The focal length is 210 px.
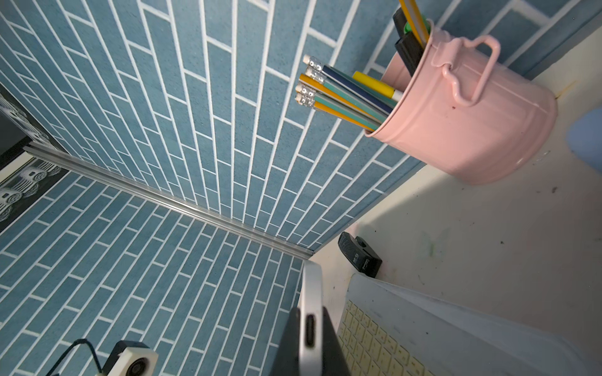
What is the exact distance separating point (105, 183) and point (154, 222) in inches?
8.08

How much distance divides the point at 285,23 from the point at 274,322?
694mm

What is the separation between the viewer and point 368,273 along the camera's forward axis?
0.312 metres

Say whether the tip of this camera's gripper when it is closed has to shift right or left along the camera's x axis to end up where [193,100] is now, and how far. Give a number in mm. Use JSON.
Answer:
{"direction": "left", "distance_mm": 189}

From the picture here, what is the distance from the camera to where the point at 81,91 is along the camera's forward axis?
1.393 feet

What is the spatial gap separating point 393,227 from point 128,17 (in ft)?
1.476

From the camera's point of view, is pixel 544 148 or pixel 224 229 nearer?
pixel 544 148

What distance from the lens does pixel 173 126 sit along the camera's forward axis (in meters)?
0.432

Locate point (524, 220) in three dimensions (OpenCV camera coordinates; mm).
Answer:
(165, 18, 157)

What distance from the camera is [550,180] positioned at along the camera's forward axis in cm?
15.2

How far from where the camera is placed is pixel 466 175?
19.6 centimetres

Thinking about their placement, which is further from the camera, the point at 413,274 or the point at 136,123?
the point at 136,123

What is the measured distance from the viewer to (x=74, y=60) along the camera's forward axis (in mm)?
366

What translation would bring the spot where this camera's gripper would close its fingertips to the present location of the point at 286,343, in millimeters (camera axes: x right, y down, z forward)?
(-6, -3, -23)

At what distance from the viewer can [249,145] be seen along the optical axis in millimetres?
413

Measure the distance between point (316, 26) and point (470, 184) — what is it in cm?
22.2

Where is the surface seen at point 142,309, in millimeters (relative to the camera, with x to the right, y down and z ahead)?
(-437, 291, 571)

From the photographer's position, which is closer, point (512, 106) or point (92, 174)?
point (512, 106)

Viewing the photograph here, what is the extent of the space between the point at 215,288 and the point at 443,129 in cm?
69.2

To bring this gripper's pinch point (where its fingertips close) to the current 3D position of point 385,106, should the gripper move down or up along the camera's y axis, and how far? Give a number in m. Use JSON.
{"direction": "up", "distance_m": 0.123}

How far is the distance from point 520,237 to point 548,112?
90 mm

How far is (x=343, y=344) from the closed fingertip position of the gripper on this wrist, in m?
0.221

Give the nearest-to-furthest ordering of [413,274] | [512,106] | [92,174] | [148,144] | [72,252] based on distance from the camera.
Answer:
[512,106]
[413,274]
[148,144]
[72,252]
[92,174]

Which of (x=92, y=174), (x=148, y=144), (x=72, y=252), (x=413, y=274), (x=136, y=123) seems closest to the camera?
(x=413, y=274)

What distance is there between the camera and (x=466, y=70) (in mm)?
146

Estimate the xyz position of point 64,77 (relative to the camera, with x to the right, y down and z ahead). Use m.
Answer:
(-0.459, -0.209, 0.405)

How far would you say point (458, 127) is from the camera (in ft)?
0.523
